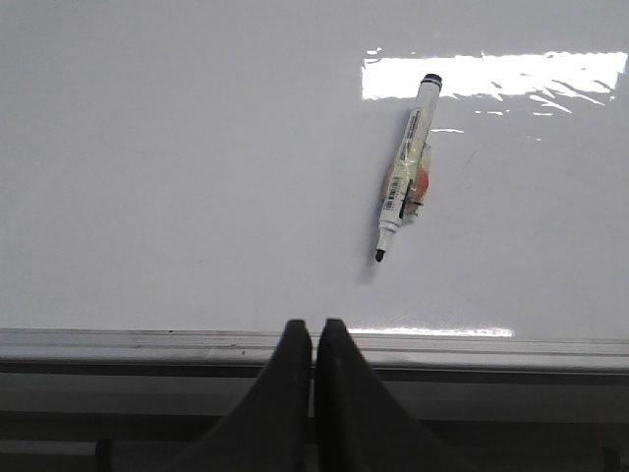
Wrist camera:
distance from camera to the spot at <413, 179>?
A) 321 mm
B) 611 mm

A

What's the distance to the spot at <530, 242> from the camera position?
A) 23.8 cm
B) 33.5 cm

B

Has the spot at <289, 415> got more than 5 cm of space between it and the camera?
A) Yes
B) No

A

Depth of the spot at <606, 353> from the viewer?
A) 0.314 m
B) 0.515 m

A

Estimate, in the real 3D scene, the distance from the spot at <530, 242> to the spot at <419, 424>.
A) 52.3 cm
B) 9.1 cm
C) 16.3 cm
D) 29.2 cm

D

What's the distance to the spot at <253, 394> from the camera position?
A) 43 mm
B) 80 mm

B

